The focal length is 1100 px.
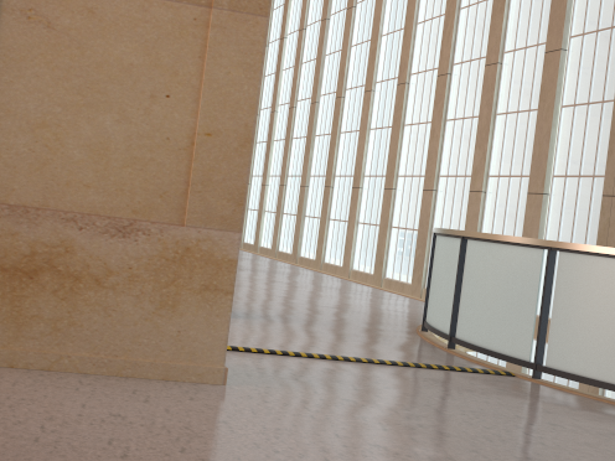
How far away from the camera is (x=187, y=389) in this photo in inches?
390

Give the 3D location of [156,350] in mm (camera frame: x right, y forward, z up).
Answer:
(-1407, 10227, -1115)

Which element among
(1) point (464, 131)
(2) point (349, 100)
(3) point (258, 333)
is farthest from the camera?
(2) point (349, 100)

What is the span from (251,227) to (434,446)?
1787 inches

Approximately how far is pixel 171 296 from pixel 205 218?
0.80 meters

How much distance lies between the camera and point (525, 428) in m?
10.2

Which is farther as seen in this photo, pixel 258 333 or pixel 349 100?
pixel 349 100

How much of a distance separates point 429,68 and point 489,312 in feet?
67.2

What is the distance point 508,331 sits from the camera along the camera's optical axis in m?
14.5

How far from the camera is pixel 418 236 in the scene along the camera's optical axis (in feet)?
110

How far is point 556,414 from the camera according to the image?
11298 mm

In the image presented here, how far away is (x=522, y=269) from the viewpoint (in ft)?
47.2

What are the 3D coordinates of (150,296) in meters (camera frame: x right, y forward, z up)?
(-1.46, 10.18, -0.62)

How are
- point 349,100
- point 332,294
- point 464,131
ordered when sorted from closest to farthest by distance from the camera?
point 332,294 → point 464,131 → point 349,100

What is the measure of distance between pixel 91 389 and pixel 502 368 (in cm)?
687

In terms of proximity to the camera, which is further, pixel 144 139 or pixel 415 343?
pixel 415 343

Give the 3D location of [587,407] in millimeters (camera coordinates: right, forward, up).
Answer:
(3050, 12139, -1927)

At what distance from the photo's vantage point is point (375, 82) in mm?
39010

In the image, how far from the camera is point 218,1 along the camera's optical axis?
1024 centimetres

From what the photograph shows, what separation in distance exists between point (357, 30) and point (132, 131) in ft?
107

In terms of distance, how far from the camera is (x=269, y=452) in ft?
25.4

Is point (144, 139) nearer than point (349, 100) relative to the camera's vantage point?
Yes

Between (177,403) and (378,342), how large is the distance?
7163 millimetres
